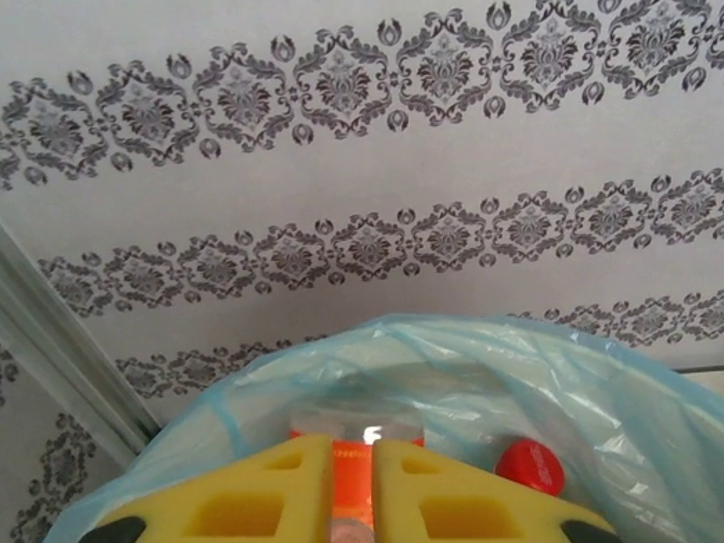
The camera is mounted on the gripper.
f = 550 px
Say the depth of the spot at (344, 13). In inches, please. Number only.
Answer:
11.4
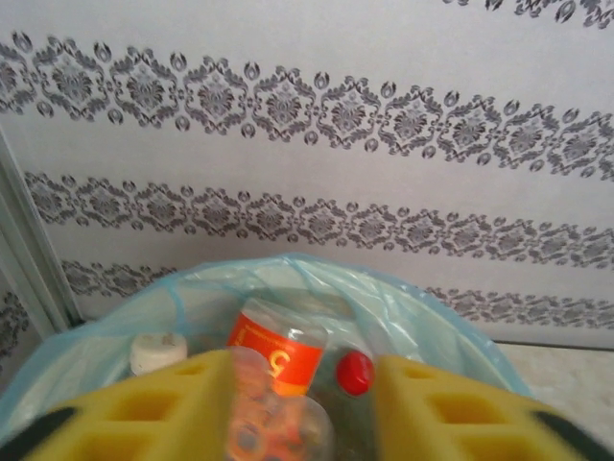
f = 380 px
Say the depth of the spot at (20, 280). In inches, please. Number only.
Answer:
17.1
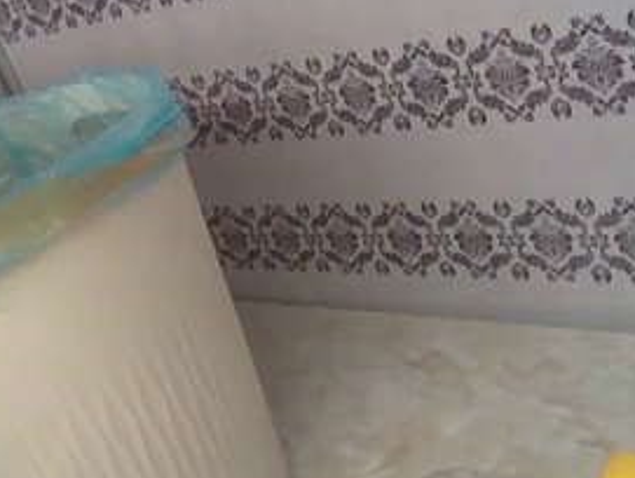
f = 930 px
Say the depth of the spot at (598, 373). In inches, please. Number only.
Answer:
27.1
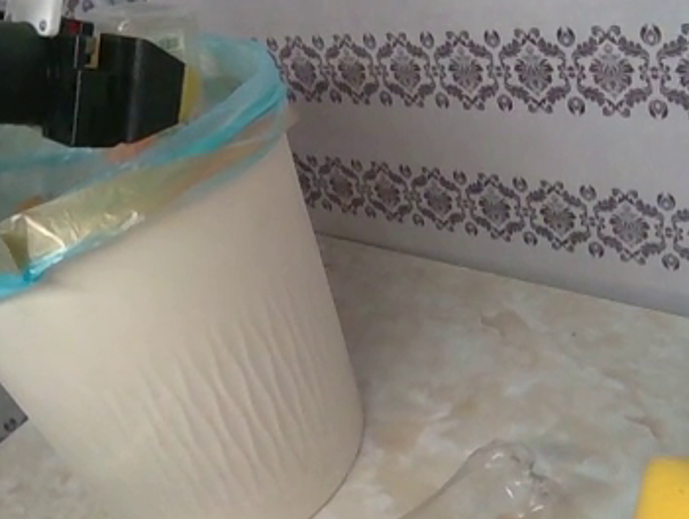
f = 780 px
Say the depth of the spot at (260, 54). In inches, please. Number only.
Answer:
19.7
